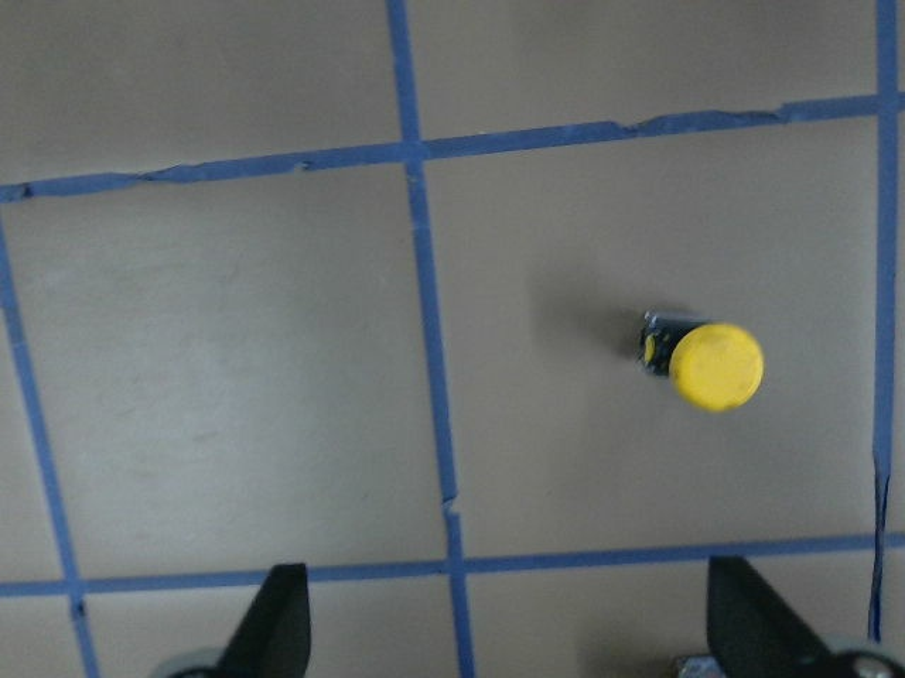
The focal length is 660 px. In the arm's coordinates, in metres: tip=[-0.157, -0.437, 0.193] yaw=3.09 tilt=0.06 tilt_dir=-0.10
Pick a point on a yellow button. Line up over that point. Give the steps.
Yellow button: pixel (717, 359)
Going straight down, the gripper lands at: (498, 402)
Error right in the image ≈ 0.092 m
Error up in the image ≈ 0.033 m
Image right, in the arm's axes = (cos(yaw), sin(yaw)) = (cos(3.09), sin(3.09)) = (-0.999, 0.052)
Image up, in the arm's axes = (-sin(yaw), cos(yaw)) = (-0.052, -0.999)
Move = error right · image right + error up · image up = 0.092 · (-0.999, 0.052) + 0.033 · (-0.052, -0.999) = (-0.094, -0.028) m
New position = tip + move = (-0.157, -0.437) + (-0.094, -0.028) = (-0.251, -0.465) m
Distance to move = √((-0.094)² + (-0.028)²) = 0.098 m
Lined up before moving (within 0.02 m)? 0.098 ≥ 0.02, so no
